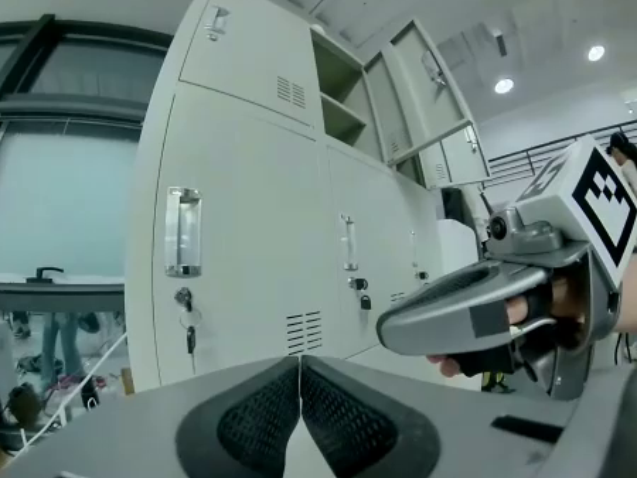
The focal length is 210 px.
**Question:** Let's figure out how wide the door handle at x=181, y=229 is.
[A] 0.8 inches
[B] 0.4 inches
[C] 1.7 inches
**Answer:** C

